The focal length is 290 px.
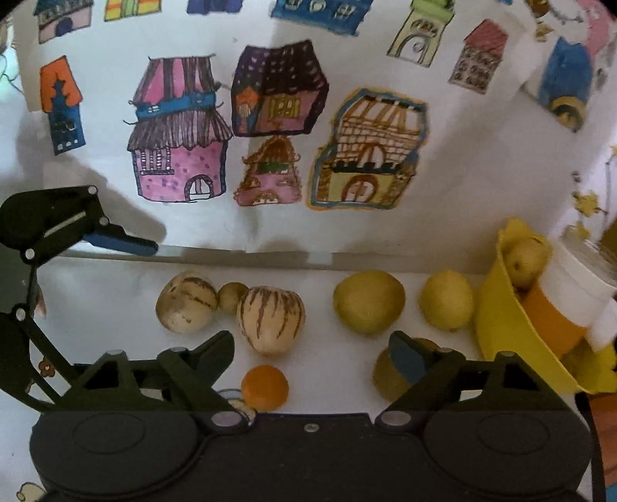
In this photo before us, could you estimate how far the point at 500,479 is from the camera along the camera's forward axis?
3.1cm

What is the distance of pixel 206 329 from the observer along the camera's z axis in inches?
8.77

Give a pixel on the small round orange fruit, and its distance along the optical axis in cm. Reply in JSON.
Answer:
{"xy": [265, 387], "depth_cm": 18.0}

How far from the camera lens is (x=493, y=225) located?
0.897 feet

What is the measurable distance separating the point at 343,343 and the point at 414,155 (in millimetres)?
166

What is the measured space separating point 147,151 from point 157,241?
82 millimetres

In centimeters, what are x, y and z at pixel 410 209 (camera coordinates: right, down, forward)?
(8.7, -5.1, 24.2)

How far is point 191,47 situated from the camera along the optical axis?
121 mm

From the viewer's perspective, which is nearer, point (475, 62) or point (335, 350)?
point (475, 62)

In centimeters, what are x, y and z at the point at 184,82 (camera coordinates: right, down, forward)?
(-7.9, -11.3, 13.8)

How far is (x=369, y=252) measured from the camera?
0.276 m

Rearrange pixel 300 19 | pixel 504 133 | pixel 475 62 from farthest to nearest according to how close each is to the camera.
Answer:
pixel 504 133, pixel 475 62, pixel 300 19

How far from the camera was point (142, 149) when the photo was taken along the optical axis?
0.166 metres

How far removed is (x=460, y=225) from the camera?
26.8 centimetres

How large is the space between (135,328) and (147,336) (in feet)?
0.044

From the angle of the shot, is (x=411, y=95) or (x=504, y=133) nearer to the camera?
(x=411, y=95)

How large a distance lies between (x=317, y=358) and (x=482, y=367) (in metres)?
0.163

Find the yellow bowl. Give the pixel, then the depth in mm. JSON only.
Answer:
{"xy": [501, 332], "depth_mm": 214}

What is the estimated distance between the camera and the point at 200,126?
16.3cm
